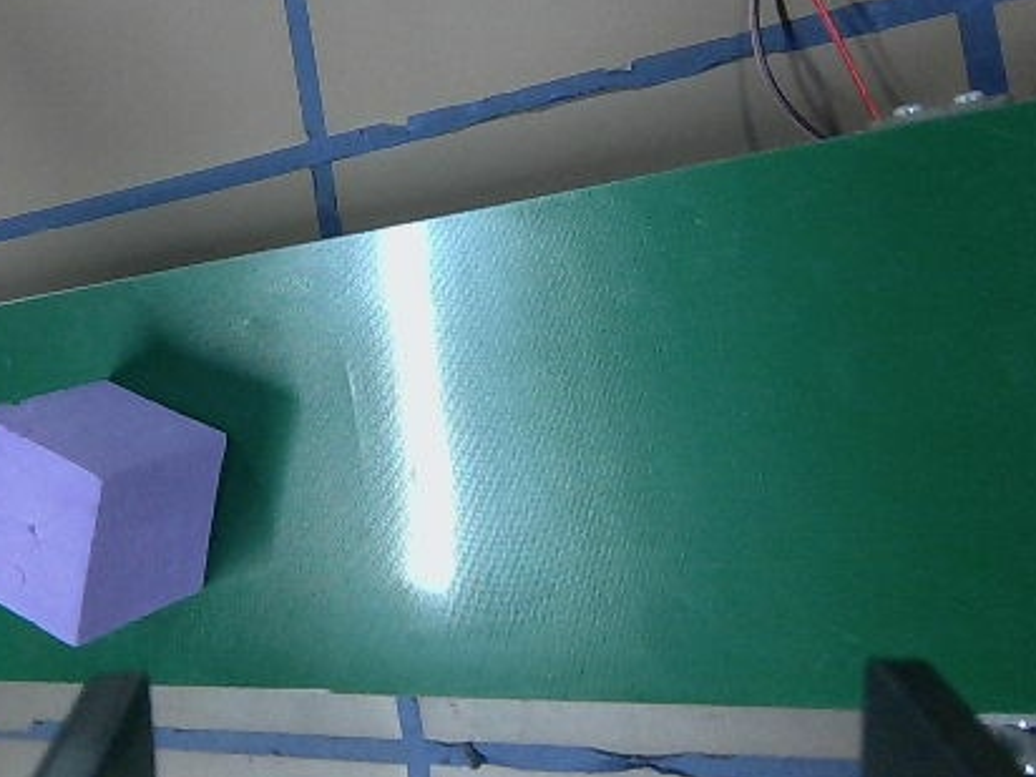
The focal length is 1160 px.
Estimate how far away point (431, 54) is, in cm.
43.4
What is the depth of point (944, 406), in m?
0.29
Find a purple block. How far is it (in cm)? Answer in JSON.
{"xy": [89, 484], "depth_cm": 34.9}
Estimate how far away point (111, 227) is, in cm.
51.5
